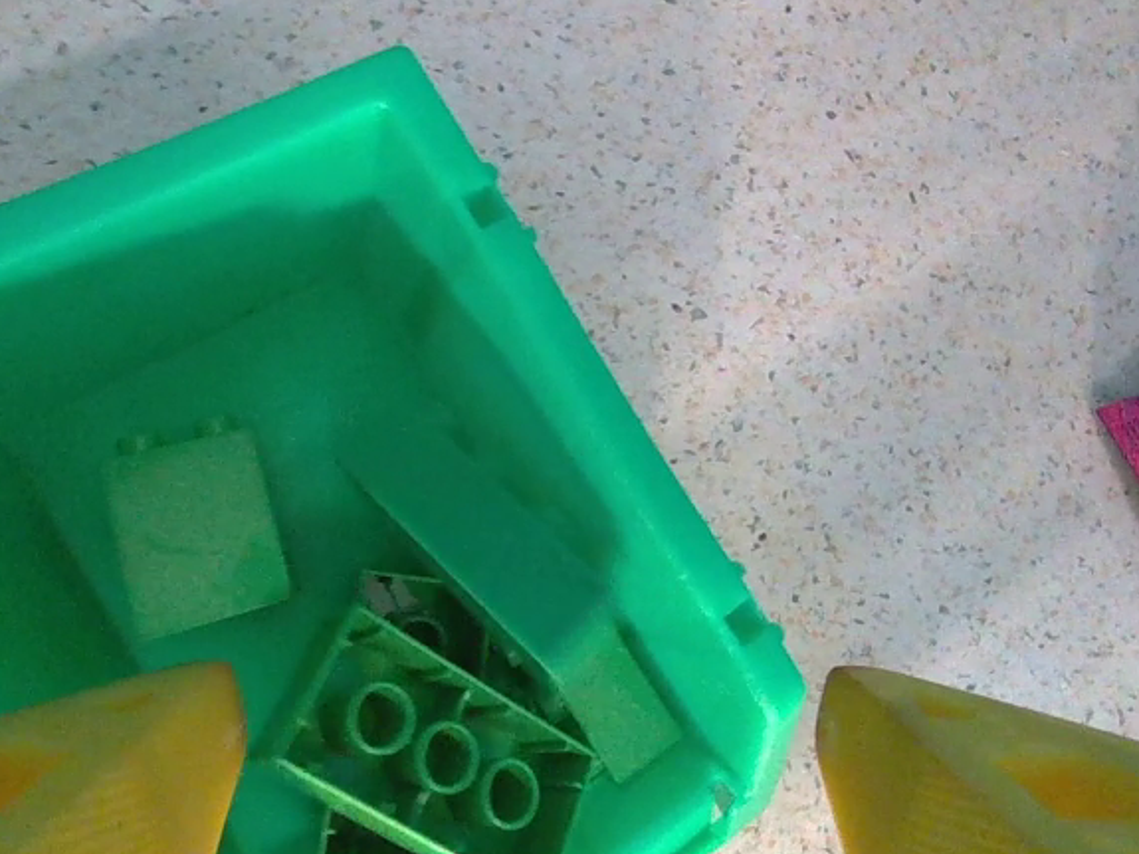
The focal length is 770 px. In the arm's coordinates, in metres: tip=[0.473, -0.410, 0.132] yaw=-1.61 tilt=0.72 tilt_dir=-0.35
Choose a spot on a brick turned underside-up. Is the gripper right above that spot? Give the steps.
Brick turned underside-up: at (438, 751)
Going straight down, the gripper lands at: (443, 656)
Gap right in the picture ~ 0.001 m
Gap up in the picture ~ -0.019 m
Picture right, in the arm's axes = (cos(yaw), sin(yaw)) = (cos(-1.61), sin(-1.61)) = (-0.039, -0.999)
Picture up, in the arm's axes = (-sin(yaw), cos(yaw)) = (0.999, -0.039)
Move = gap right * picture right + gap up * picture up = 0.001 * (-0.039, -0.999) + (-0.019) * (0.999, -0.039) = (-0.019, 0.000) m
Target = tip + move = (0.473, -0.410) + (-0.019, 0.000) = (0.454, -0.410) m
Length of the move = sqrt((-0.019)**2 + 0.000**2) = 0.019 m
Lined up (within 0.02 m)? 0.019 < 0.02, so yes
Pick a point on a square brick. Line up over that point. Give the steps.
Square brick: at (191, 533)
Going straight down, the gripper lands at: (443, 656)
Gap right in the picture ~ -0.052 m
Gap up in the picture ~ 0.024 m
Picture right, in the arm's axes = (cos(yaw), sin(yaw)) = (cos(-1.61), sin(-1.61)) = (-0.039, -0.999)
Picture up, in the arm's axes = (-sin(yaw), cos(yaw)) = (0.999, -0.039)
Move = gap right * picture right + gap up * picture up = -0.052 * (-0.039, -0.999) + 0.024 * (0.999, -0.039) = (0.026, 0.051) m
Target = tip + move = (0.473, -0.410) + (0.026, 0.051) = (0.499, -0.359) m
Length of the move = sqrt(0.026**2 + 0.051**2) = 0.057 m
Lined up before moving (within 0.02 m)? 0.057 >= 0.02, so no
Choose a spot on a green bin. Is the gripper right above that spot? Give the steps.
Green bin: at (567, 335)
Going straight down, the gripper lands at: (443, 656)
Gap right in the picture ~ 0.016 m
Gap up in the picture ~ 0.059 m
Picture right, in the arm's axes = (cos(yaw), sin(yaw)) = (cos(-1.61), sin(-1.61)) = (-0.039, -0.999)
Picture up, in the arm's axes = (-sin(yaw), cos(yaw)) = (0.999, -0.039)
Move = gap right * picture right + gap up * picture up = 0.016 * (-0.039, -0.999) + 0.059 * (0.999, -0.039) = (0.058, -0.018) m
Target = tip + move = (0.473, -0.410) + (0.058, -0.018) = (0.531, -0.428) m
Length of the move = sqrt(0.058**2 + (-0.018)**2) = 0.061 m
Lined up (within 0.02 m)? 0.061 >= 0.02, so no
